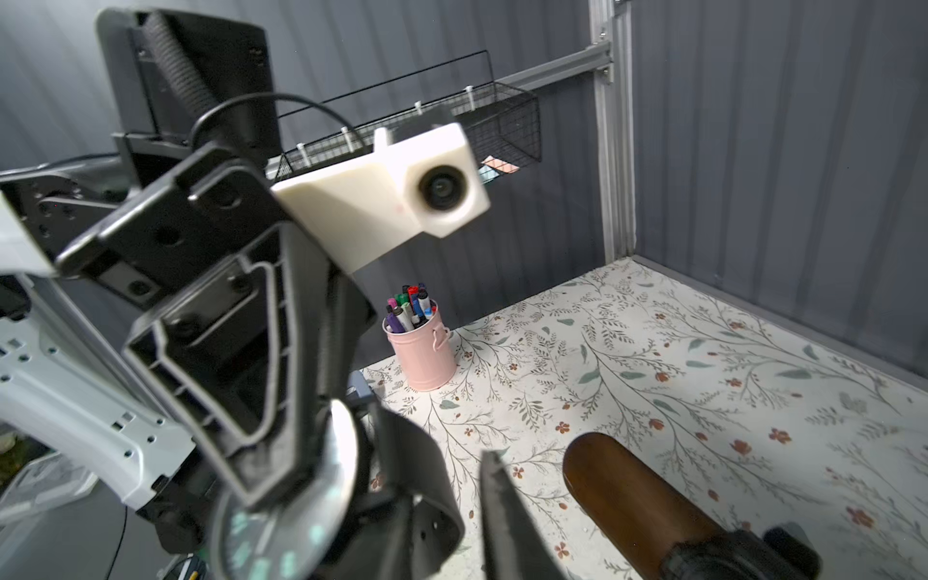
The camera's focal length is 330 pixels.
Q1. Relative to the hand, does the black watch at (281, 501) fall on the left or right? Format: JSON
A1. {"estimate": "left"}

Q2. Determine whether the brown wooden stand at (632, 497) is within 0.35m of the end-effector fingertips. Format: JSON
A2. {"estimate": true}

